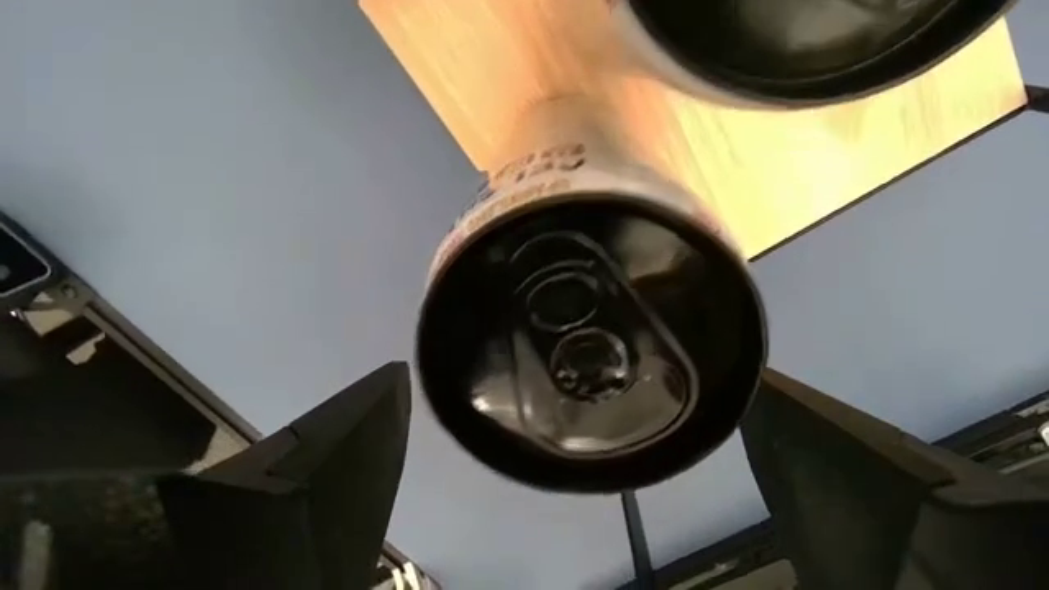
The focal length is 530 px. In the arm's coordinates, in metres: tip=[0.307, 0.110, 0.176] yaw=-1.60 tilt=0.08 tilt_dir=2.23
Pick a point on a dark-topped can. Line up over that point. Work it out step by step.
Dark-topped can: at (592, 341)
Where the gripper would land: (584, 388)
Offset right in the picture ≈ 0.000 m
Offset up in the picture ≈ 0.019 m
Picture right, in the arm's axes = (cos(yaw), sin(yaw)) = (cos(-1.60), sin(-1.60)) = (-0.029, -1.000)
Picture up, in the arm's axes = (-sin(yaw), cos(yaw)) = (1.000, -0.029)
Move = offset right * picture right + offset up * picture up = 0.000 * (-0.029, -1.000) + 0.019 * (1.000, -0.029) = (0.019, -0.001) m
Target = tip + move = (0.307, 0.110) + (0.019, -0.001) = (0.326, 0.109) m
Distance to move = sqrt(0.019^2 + (-0.001)^2) = 0.019 m
Lined up before the move (within 0.02 m)? 0.019 < 0.02, so yes
